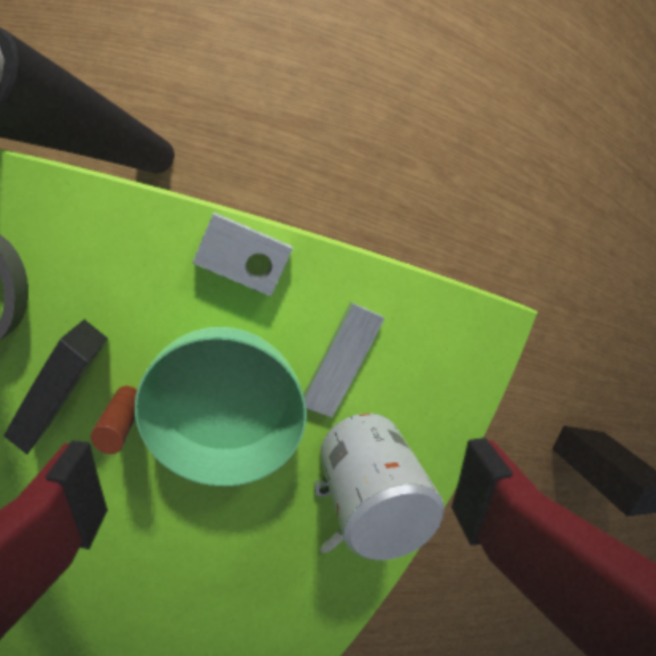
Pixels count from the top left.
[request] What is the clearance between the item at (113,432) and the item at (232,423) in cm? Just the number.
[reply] 0.7
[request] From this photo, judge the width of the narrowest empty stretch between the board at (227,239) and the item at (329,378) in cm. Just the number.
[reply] 6.1
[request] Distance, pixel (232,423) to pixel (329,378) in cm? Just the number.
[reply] 8.8
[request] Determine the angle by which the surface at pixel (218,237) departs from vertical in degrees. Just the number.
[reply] 90
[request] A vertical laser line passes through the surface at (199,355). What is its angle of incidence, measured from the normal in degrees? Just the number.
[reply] 0
